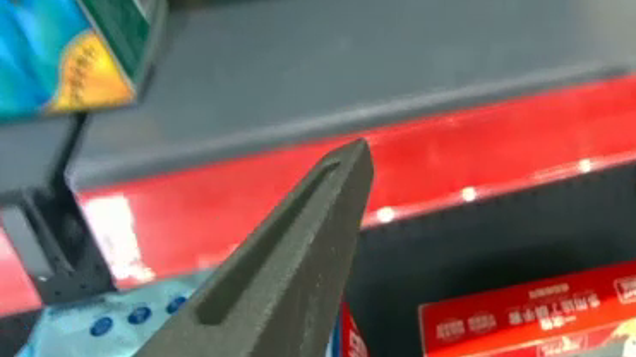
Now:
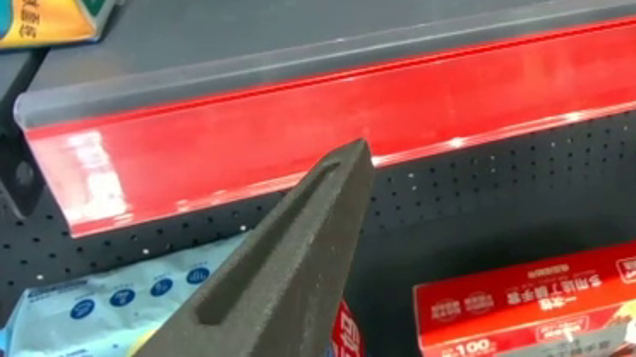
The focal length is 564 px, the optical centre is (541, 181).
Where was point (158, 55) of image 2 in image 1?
[192, 117]
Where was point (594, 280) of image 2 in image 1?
[592, 300]
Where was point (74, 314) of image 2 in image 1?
[93, 332]
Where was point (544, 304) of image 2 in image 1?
[544, 324]
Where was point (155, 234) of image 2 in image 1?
hidden
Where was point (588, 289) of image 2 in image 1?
[587, 309]
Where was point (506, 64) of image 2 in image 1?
[512, 122]
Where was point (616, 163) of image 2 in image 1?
[615, 180]
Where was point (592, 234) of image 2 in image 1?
[591, 249]
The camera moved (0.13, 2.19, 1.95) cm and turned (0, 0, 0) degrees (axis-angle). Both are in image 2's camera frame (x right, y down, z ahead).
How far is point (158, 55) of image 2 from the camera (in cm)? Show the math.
In image 1: (192, 117)
Lens distortion: small
With the camera's turn undone = (192, 117) rotated by (0, 0, 0) degrees = (192, 117)
Parallax in y = 117 - 55 = 62 px
Pixels from centre = 117 - 181 = -64 px
Depth = (focal length * move down - pixels from centre * move ahead) / parallax = (564 * 2.19 - (-64) * 1.95) / 62 = (1235.16 - (-124.8)) / 62 = 1359.96 / 62 = 21.9 cm
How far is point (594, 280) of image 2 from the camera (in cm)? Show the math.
In image 1: (592, 300)
Lens distortion: small
With the camera's turn undone = (592, 300) rotated by (0, 0, 0) degrees = (592, 300)
Parallax in y = 300 - 280 = 20 px
Pixels from centre = 300 - 181 = 119 px
Depth = (focal length * move down - pixels from centre * move ahead) / parallax = (564 * 2.19 - 119 * 1.95) / 20 = (1235.16 - 232.05) / 20 = 1003.11 / 20 = 50.2 cm
